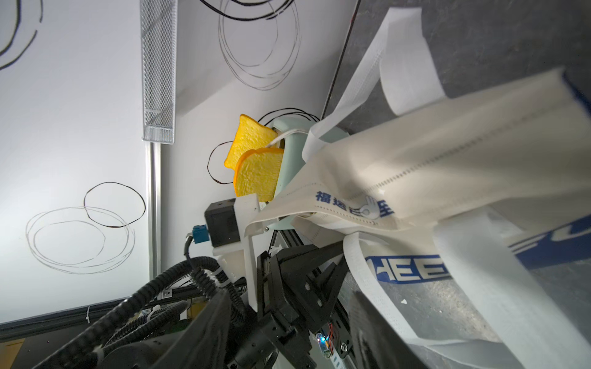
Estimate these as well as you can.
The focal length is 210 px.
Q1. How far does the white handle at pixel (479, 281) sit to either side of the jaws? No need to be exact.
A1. I'd say 9 cm right.

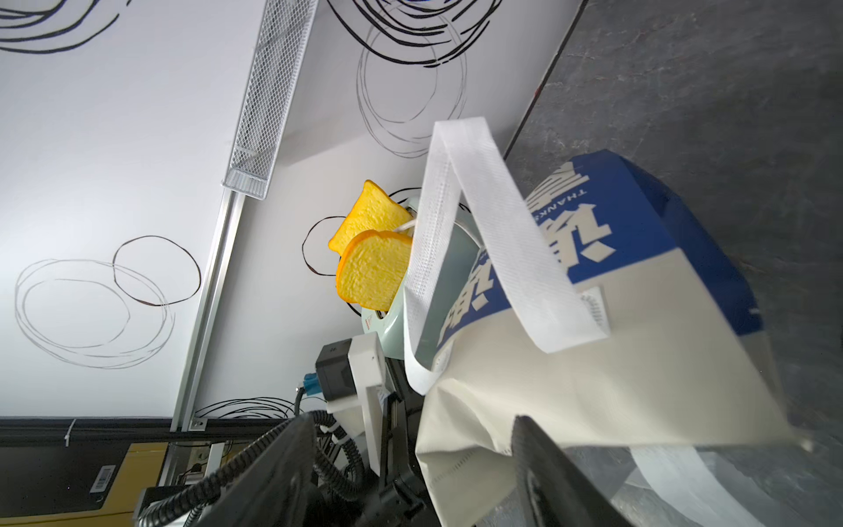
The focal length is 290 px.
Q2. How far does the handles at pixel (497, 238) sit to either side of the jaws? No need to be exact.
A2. I'd say 4 cm right.

